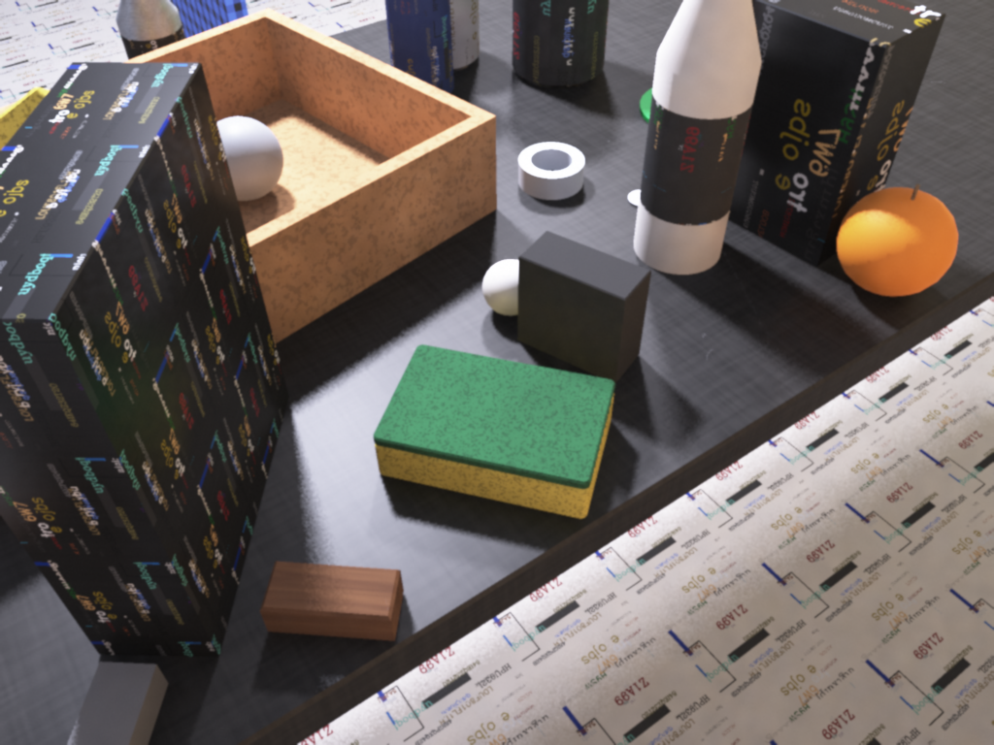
how far away is the spot at (x=432, y=30) from the camera in this shot Depth: 70.6 centimeters.
Distance from camera to the spot at (x=733, y=412): does it exceed 22 centimeters? (yes/no) Yes
Which is the more faraway one, the block located at (x=333, y=600) or the box located at (x=827, y=113)? The box.
Quick one: the spot at (x=524, y=468) or the spot at (x=769, y=319), which is farther out from the camera? The spot at (x=769, y=319) is farther.
Estimate depth: the spot at (x=448, y=70). Approximately 74.2 centimeters.
I'd like to know the distance between the block located at (x=333, y=600) and the spot at (x=769, y=319). My estimate is 32.5 centimeters.
